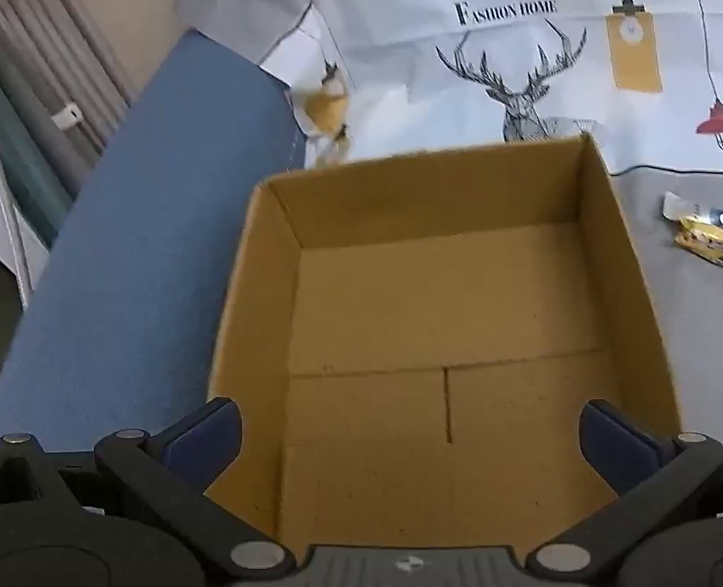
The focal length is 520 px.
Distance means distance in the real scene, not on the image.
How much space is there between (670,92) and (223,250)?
52.4 centimetres

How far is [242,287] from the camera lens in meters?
0.383

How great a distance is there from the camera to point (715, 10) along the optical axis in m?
0.450

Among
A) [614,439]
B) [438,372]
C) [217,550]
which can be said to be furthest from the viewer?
[438,372]

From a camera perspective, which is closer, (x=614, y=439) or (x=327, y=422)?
(x=614, y=439)

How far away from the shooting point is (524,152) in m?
0.384

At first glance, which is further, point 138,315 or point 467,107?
point 467,107

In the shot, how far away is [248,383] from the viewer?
374 millimetres

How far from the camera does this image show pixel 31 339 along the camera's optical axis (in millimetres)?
356

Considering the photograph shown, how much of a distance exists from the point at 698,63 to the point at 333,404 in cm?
56.6

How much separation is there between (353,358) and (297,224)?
0.448 ft

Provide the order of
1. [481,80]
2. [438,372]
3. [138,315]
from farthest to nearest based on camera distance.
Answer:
[481,80], [438,372], [138,315]

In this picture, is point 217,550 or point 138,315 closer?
point 217,550

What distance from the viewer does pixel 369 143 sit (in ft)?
2.014

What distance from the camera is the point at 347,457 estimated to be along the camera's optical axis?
385 millimetres

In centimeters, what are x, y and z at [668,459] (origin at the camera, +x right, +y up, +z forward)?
(6.1, -3.4, 8.8)

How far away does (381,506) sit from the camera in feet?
1.169

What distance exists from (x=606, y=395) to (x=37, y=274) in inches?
42.24

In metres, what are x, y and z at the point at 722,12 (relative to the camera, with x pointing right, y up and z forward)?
(0.427, 0.340, 0.448)

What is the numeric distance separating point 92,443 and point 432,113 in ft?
1.694

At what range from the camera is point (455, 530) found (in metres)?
0.332

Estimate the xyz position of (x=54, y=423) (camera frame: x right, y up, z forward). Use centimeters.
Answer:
(-21.7, -9.1, 31.2)

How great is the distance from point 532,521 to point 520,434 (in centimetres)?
6.6
